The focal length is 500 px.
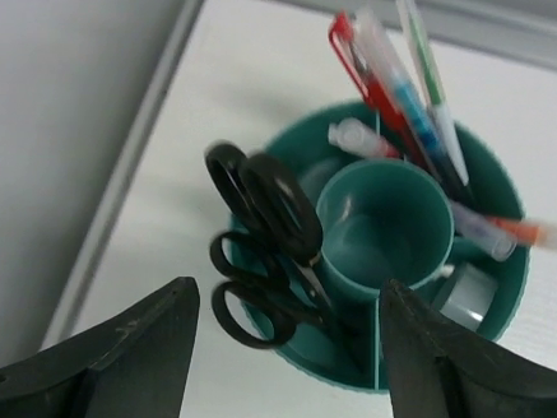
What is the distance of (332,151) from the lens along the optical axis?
27.7 cm

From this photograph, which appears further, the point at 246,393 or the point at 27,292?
the point at 27,292

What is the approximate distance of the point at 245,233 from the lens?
23.9cm

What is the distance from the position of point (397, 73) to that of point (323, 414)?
209 millimetres

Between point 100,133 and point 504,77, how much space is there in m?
0.343

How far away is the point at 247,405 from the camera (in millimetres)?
313

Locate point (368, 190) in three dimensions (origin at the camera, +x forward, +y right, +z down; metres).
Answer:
(0.259, 0.047, -0.010)

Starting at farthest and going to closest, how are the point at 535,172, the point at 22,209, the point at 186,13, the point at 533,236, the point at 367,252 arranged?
the point at 186,13 → the point at 22,209 → the point at 535,172 → the point at 367,252 → the point at 533,236

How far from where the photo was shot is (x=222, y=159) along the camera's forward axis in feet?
0.679

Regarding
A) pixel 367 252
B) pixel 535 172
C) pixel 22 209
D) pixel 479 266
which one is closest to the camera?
pixel 479 266

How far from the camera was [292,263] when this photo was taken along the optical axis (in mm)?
229

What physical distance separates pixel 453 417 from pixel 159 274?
0.953 feet

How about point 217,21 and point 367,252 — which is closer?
point 367,252

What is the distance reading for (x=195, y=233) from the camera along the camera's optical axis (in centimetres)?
34.8

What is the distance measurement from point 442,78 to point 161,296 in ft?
1.013

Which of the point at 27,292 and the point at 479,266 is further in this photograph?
the point at 27,292

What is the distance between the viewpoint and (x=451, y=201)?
24.3cm

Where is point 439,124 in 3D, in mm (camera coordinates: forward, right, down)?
(239, 78, -41)

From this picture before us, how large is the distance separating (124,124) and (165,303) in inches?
15.95

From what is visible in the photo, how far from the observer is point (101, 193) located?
47.8 centimetres

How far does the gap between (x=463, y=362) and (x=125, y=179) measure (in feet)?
1.144

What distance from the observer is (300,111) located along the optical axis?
0.368 meters

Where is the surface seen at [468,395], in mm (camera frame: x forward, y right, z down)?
(66, 26, 26)
